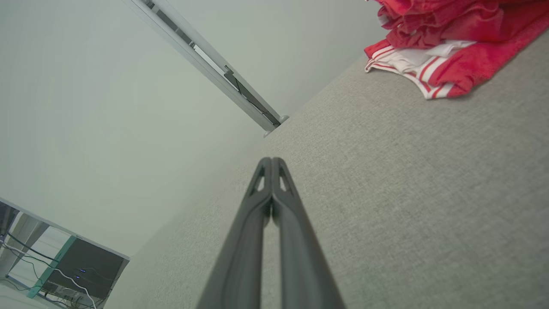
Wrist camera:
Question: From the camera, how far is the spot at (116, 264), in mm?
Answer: 1842mm, roughly.

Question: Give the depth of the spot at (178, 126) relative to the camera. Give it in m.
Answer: Maybe 0.752m.

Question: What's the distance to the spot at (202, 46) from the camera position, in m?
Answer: Depth: 0.638m.

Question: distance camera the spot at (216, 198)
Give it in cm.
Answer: Roughly 40.2cm.

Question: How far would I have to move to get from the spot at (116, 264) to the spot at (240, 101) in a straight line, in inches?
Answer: Best guess: 82.3in.

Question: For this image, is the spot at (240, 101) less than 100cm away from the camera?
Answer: yes

